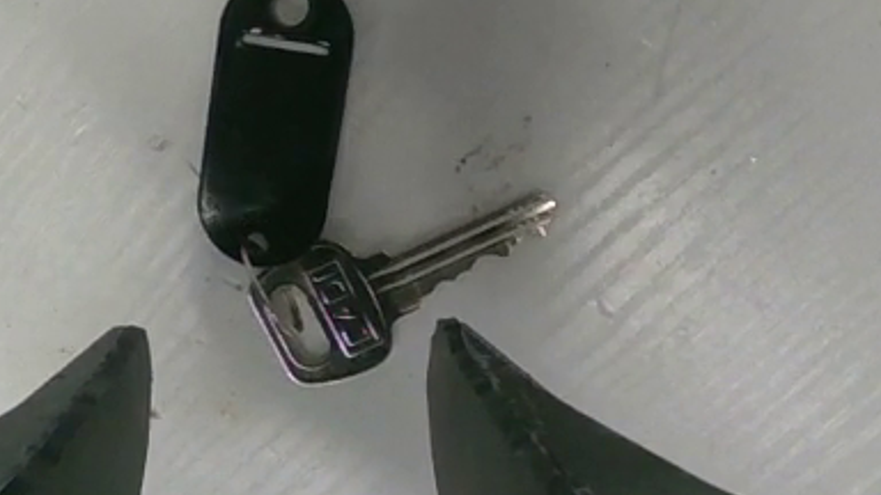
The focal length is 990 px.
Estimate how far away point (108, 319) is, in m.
0.176
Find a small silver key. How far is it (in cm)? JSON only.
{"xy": [331, 299], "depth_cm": 16.5}
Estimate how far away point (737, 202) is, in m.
0.156
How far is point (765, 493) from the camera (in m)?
0.165
